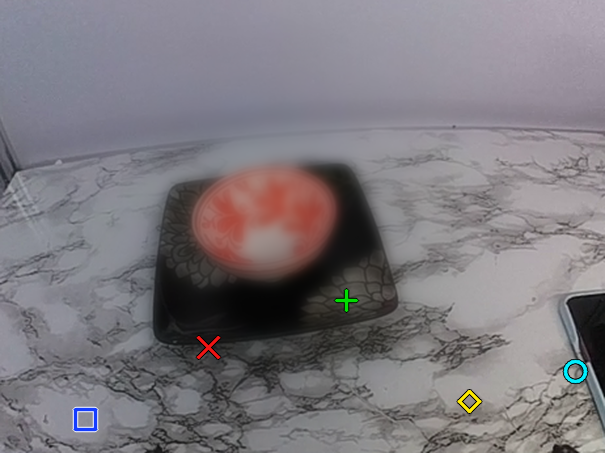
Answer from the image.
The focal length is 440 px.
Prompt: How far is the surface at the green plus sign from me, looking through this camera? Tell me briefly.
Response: Depth: 347 mm.

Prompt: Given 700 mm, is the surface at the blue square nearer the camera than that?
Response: Yes.

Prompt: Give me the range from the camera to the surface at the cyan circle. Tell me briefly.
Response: 294 mm from the camera.

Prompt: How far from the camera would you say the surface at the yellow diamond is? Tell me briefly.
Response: Estimated at 288 mm.

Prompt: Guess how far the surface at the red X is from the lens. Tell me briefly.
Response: 335 mm.

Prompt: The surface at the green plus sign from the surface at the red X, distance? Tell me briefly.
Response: Around 116 mm, point to point.

